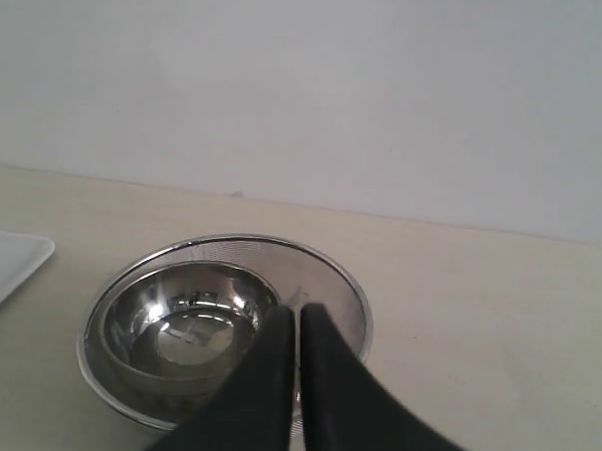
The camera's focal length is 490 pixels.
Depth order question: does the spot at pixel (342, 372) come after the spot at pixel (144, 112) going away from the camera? no
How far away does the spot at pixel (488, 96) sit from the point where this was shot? Around 22.9 inches.
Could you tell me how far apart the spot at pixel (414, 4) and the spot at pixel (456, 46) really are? They're about 2.7 inches apart.
